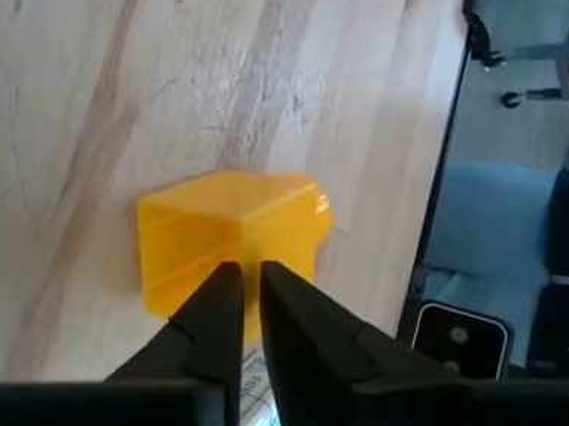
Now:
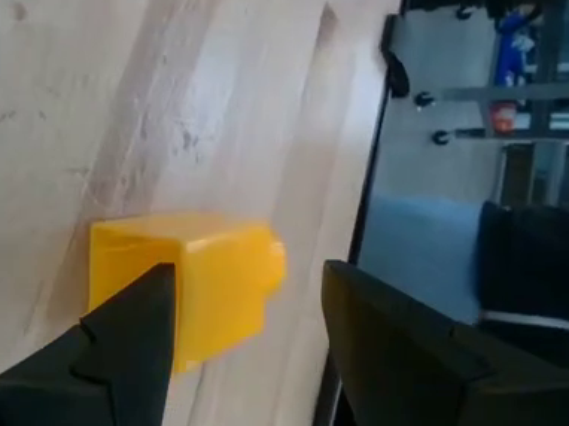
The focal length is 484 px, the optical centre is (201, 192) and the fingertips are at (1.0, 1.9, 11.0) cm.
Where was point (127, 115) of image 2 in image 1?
[252, 81]
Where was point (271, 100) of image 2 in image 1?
[363, 66]
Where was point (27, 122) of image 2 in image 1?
[183, 87]
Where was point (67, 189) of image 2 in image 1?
[210, 144]
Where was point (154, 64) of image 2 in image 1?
[272, 37]
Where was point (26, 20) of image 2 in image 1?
[183, 3]
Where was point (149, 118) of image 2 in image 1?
[268, 83]
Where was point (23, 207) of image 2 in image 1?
[180, 157]
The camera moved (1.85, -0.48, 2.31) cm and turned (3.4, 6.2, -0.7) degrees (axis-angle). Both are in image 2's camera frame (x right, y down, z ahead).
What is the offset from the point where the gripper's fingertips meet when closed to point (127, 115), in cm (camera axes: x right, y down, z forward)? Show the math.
In image 1: (252, 81)
Lens distortion: small
Corrected for the turn = (252, 81) rotated by (-3.4, -6.2, 0.7) degrees = (200, 112)
Shift in x = 200 - 127 = 73 px
Pixels from centre = 200 - 201 = -1 px
Depth = (focal length * move right - pixels from centre * move ahead) / shift = (484 * 1.85 - (-1) * 2.31) / 73 = (895.4 - (-2.31)) / 73 = 897.71 / 73 = 12.3 cm
Right of the camera = (x - centre x) * depth / focal length = (127 - 201) * 12.3 / 484 = -1.9 cm
Down from the camera = (y - centre y) * depth / focal length = (115 - 192) * 12.3 / 484 = -2.0 cm
Offset = (right, down, depth) - fingertips = (-1.9, -2.0, 12.3) - (1.0, 1.9, 11.0) = (-2.9, -3.9, 1.3) cm
Between the fingers? no
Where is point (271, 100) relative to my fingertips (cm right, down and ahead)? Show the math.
In image 1: (363, 66)
Lens distortion: small
Corrected for the turn = (363, 66) rotated by (-3.4, -6.2, 0.7) degrees = (306, 101)
Shift in x = 306 - 271 = 35 px
Pixels from centre = 306 - 201 = 105 px
Depth = (focal length * move right - pixels from centre * move ahead) / shift = (484 * 1.85 - 105 * 2.31) / 35 = (895.4 - 242.55) / 35 = 652.85 / 35 = 18.7 cm
Right of the camera = (x - centre x) * depth / focal length = (271 - 201) * 18.7 / 484 = 2.7 cm
Down from the camera = (y - centre y) * depth / focal length = (100 - 192) * 18.7 / 484 = -3.6 cm
Offset = (right, down, depth) - fingertips = (2.7, -3.6, 18.7) - (1.0, 1.9, 11.0) = (1.7, -5.5, 7.7) cm
Between the fingers? no
